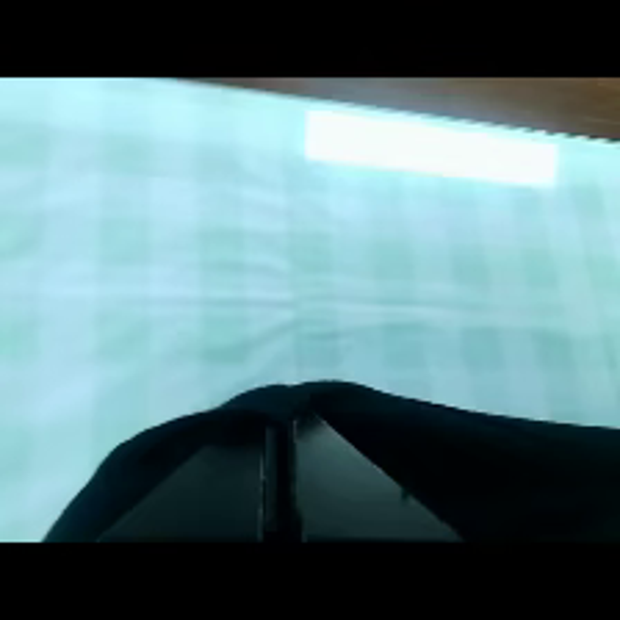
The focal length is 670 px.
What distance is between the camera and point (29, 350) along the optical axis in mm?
482

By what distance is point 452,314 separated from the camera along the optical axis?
60.5 cm

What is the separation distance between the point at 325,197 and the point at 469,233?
0.486 ft

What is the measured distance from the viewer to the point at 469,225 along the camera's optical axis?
0.64 metres

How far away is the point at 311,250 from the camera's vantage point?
58.0 cm

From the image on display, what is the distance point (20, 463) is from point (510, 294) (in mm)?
451

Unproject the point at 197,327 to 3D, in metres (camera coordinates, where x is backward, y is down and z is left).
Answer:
(-0.526, 0.006, 0.072)

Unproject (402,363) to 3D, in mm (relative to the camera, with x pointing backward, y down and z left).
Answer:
(-572, 37, -98)

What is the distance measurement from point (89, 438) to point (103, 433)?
1.0 cm

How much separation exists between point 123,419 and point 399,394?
228mm

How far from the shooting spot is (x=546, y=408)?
0.60 meters

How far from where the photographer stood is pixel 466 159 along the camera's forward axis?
0.67 metres

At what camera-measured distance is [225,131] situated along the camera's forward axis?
0.59 m

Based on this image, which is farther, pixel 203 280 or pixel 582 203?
pixel 582 203

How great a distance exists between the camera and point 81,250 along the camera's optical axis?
51.8cm

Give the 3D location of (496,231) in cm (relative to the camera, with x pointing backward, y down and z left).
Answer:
(-65.3, -8.8, -20.4)

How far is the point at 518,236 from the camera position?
0.66 m

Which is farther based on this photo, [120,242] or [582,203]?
[582,203]

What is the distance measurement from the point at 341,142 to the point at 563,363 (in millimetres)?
295

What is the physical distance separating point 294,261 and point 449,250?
0.16 metres

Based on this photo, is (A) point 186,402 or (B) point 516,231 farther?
(B) point 516,231
